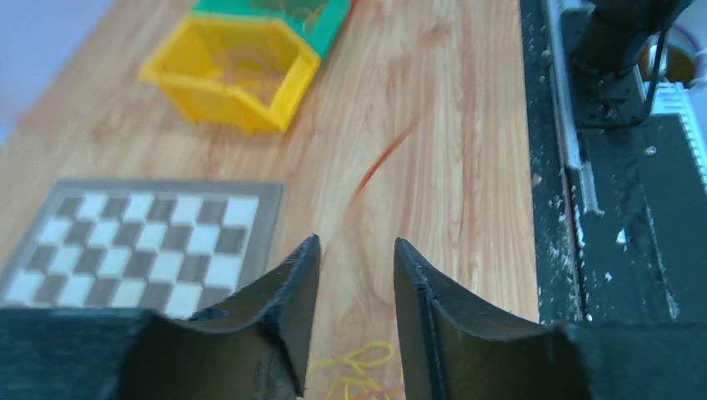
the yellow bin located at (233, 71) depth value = 514 millimeters
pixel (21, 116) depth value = 528 millimeters
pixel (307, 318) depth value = 107 millimeters
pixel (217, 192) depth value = 386 millimeters
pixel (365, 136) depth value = 430 millimeters
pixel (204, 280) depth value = 338 millimeters
